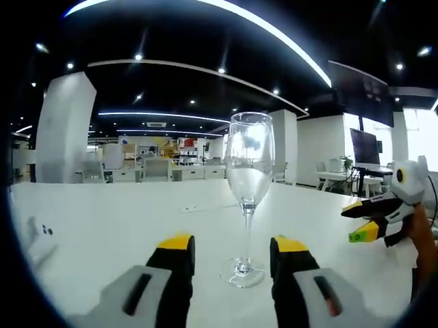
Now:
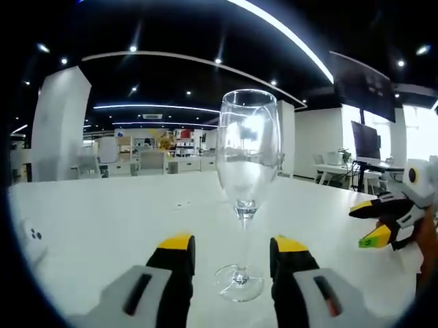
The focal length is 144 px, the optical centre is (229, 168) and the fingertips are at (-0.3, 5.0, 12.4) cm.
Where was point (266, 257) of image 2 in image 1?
[267, 254]
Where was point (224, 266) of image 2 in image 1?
[228, 259]
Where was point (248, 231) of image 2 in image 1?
[250, 230]
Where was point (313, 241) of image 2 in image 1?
[313, 241]
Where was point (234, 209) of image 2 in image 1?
[240, 204]
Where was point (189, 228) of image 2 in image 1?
[190, 229]
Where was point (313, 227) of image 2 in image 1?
[312, 228]
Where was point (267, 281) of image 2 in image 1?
[267, 276]
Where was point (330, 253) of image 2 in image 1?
[330, 253]
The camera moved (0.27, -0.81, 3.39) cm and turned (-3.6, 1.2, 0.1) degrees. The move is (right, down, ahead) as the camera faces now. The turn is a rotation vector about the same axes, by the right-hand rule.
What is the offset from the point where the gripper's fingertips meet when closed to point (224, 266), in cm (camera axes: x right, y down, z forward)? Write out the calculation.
Same point in image 1: (228, 259)
Lens distortion: too large to triangulate
Depth by eye: about 18.2 cm
Right of the camera: about -0.8 cm
Down from the camera: about 14.7 cm
Offset = (right, down, depth) - fingertips = (-0.8, 14.7, 18.2) - (-0.3, 5.0, 12.4) = (-0.5, 9.7, 5.8) cm
Would the fingertips close on that exact spot? no
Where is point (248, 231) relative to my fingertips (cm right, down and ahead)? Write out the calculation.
Same point in image 1: (250, 230)
Lens distortion: too large to triangulate
Depth by eye: about 28.9 cm
Right of the camera: about 4.2 cm
Down from the camera: about 13.5 cm
Offset = (right, down, depth) - fingertips = (4.2, 13.5, 28.9) - (-0.3, 5.0, 12.4) = (4.5, 8.5, 16.5) cm
Would the fingertips close on that exact spot? no
